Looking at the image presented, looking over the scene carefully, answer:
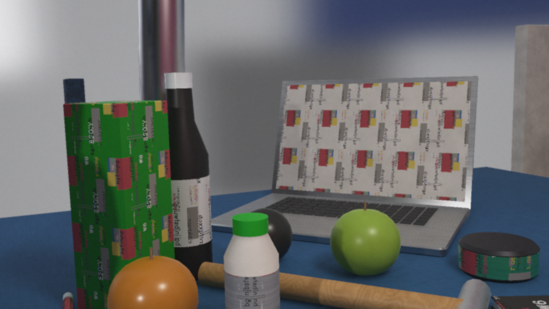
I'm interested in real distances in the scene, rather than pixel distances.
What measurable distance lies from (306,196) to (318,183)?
0.103 feet

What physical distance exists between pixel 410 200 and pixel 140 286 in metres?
0.586

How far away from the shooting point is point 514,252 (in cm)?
58.1

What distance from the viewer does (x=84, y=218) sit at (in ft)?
1.701

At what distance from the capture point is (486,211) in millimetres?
902

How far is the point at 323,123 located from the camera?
1012 mm

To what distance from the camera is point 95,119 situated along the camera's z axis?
0.496 meters

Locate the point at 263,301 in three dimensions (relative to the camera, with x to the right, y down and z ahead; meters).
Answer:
(-0.009, 0.119, 0.447)

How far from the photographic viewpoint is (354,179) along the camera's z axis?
97.0cm

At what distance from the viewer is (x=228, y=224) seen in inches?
32.12

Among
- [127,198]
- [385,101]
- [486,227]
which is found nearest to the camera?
[127,198]

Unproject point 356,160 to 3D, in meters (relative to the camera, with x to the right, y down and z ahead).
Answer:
(0.146, 0.010, 0.973)

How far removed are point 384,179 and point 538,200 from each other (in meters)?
0.283

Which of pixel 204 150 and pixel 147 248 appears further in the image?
pixel 204 150

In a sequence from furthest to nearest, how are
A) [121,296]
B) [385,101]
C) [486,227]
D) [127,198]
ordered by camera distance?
[385,101]
[486,227]
[127,198]
[121,296]

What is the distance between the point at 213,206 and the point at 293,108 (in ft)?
0.780

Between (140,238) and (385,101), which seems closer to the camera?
(140,238)

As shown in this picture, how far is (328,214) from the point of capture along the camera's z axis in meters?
0.853

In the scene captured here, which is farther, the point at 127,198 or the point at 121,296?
the point at 127,198

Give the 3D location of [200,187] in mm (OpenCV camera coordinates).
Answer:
(-82, 36, 611)

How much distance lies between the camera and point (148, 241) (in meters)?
0.525

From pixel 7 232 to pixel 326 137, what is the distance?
0.550 metres

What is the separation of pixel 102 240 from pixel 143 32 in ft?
0.964
